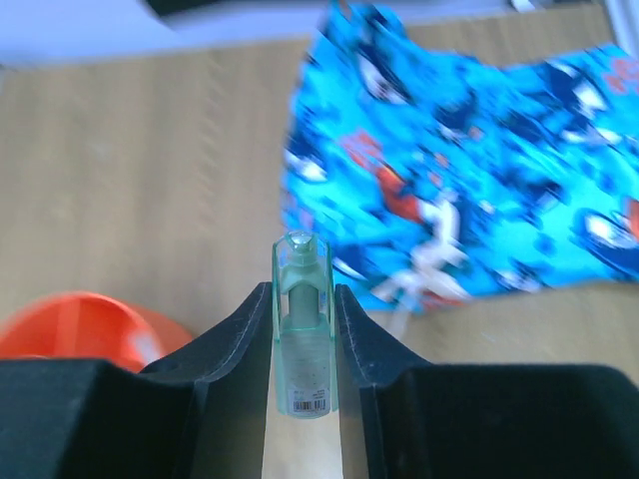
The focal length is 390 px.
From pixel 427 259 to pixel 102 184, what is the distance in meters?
0.346

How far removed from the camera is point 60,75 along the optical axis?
47.5 centimetres

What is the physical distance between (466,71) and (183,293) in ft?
1.028

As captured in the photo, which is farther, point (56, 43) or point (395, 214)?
point (56, 43)

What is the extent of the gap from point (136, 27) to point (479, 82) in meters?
0.415

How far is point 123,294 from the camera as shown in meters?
0.371

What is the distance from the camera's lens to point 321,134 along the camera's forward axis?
350mm

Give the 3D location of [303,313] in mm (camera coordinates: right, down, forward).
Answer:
(-7, 24, 137)

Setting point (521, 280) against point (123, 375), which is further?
point (521, 280)

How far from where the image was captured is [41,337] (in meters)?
0.295

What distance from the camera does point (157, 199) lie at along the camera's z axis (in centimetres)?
39.9

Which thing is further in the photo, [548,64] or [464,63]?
[548,64]

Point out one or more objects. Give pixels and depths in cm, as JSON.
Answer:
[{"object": "orange pot", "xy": [75, 324], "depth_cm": 26.8}, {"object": "green marker", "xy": [305, 371], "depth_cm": 13.7}]

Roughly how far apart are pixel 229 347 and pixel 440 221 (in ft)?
0.807

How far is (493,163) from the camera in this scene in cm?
33.0

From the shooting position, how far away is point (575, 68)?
362 mm

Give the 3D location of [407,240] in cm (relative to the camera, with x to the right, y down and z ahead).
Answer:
(6.8, -0.3, 30.9)

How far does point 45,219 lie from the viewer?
41.1cm
